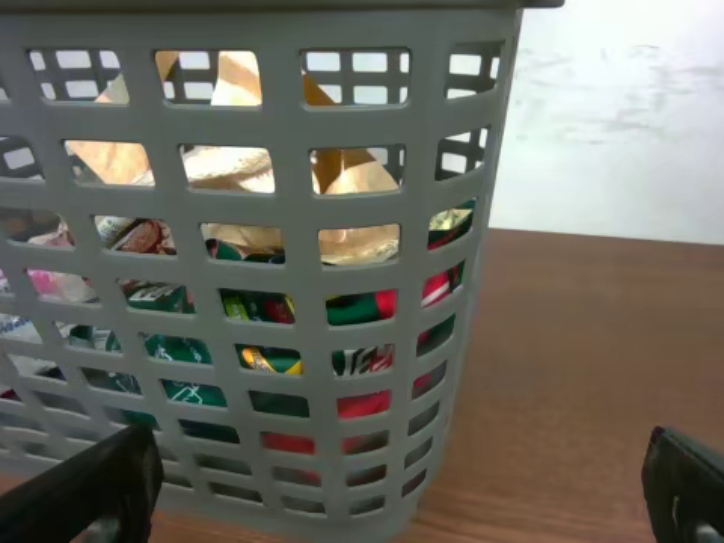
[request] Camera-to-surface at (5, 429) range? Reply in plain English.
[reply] It's roughly 24.5 cm from the lens.
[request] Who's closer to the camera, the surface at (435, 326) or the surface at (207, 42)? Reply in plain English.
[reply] The surface at (207, 42), by the look of it.
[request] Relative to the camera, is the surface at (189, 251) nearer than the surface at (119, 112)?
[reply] No
